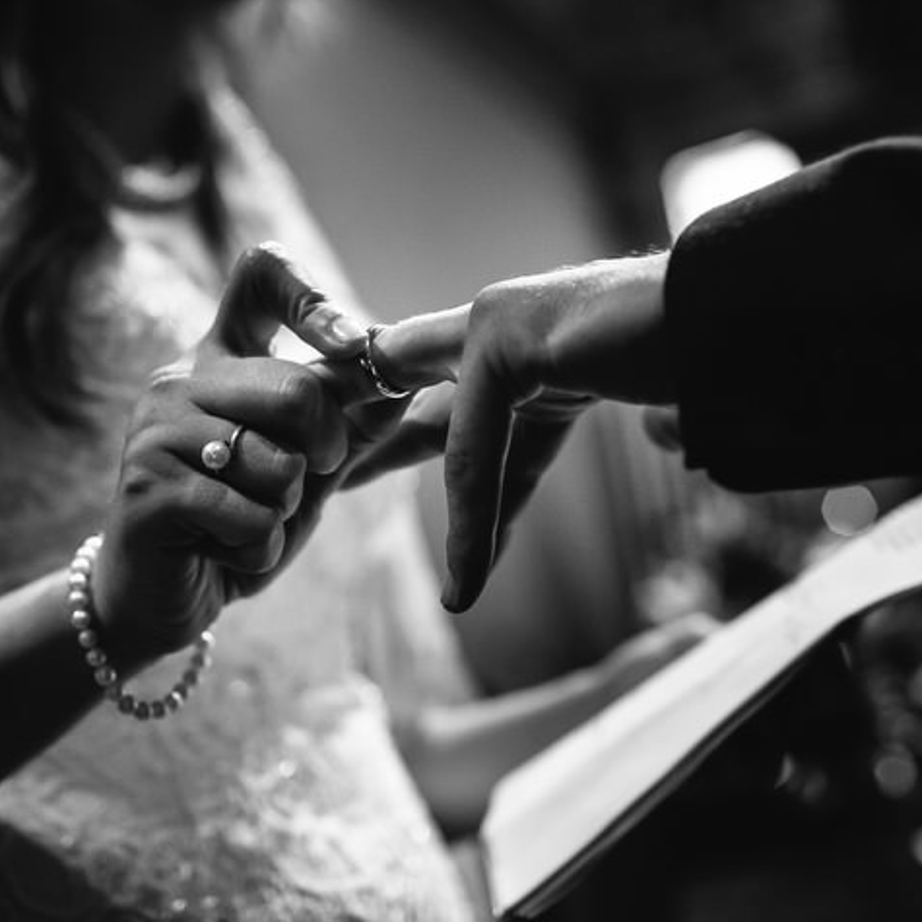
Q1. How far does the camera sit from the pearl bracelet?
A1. 513 mm

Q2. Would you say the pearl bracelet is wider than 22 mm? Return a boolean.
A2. True

